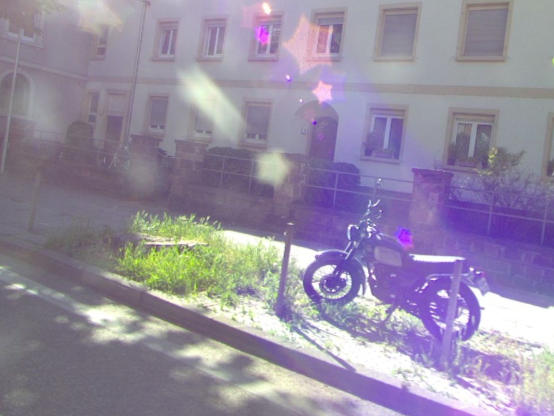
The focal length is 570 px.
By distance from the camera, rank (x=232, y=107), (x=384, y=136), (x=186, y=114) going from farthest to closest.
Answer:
(x=186, y=114) > (x=232, y=107) > (x=384, y=136)

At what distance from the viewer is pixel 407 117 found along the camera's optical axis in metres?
16.3

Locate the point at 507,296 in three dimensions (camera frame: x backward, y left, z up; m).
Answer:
(-7.78, -3.23, -1.20)

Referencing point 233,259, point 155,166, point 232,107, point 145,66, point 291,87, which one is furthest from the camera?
point 145,66

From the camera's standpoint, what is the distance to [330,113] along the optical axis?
61.0ft

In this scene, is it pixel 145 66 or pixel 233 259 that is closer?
pixel 233 259

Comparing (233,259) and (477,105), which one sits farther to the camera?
(477,105)

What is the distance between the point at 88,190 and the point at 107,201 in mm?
1662

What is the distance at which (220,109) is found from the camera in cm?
2137

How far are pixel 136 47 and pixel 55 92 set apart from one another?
4287mm

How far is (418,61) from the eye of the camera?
16173mm

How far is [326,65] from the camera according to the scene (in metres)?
18.3

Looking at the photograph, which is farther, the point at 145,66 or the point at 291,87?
the point at 145,66

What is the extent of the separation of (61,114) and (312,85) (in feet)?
43.2

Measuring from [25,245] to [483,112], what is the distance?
11.7m

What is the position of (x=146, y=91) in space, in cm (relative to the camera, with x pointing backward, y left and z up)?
(-2416, 536, 469)

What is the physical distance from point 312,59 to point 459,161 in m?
6.13

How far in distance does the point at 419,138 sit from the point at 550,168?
3759 mm

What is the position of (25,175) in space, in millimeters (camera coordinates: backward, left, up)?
(-17792, 7405, 976)

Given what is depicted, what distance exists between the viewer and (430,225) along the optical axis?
9.45 metres

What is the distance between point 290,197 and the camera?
11.4 meters

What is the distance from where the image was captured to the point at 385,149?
16.8 m

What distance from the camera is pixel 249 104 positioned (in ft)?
67.6
